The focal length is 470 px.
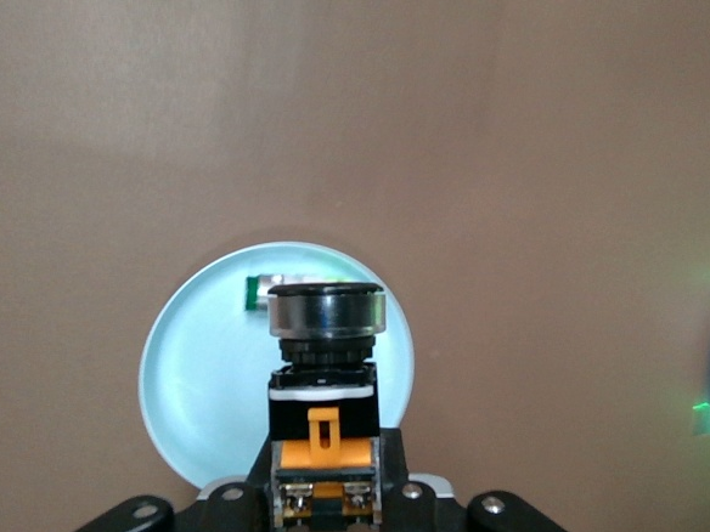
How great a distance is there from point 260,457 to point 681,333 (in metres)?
0.463

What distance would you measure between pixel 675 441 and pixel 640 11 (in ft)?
1.331

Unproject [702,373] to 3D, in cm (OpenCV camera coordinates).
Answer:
(34.9, 10.8, 45.9)

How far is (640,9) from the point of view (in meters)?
0.402

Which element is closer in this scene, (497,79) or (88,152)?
(88,152)

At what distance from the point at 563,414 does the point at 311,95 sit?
34.3cm

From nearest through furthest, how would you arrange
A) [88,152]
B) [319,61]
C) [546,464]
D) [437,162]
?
[88,152] < [319,61] < [437,162] < [546,464]

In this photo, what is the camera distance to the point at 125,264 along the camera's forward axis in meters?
0.305

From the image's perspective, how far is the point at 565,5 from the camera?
0.381 m

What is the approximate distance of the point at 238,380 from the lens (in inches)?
12.88

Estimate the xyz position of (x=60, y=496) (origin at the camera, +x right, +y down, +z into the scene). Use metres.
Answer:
(-0.191, 0.149, 0.303)

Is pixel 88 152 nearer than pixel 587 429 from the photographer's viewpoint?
Yes

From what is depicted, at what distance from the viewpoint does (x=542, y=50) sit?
1.240 feet

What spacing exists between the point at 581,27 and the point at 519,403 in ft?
1.049

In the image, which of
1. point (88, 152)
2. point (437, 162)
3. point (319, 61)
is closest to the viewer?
point (88, 152)

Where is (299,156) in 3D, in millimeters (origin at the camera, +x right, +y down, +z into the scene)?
(-38, -76, 331)

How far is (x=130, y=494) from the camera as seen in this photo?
12.44 inches

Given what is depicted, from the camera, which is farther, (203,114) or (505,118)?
(505,118)

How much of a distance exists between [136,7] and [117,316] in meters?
0.193

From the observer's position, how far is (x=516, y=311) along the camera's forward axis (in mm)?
390

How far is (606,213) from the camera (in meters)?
0.409

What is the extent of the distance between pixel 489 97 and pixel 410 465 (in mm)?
299

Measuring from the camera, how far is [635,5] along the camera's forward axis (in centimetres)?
40.0
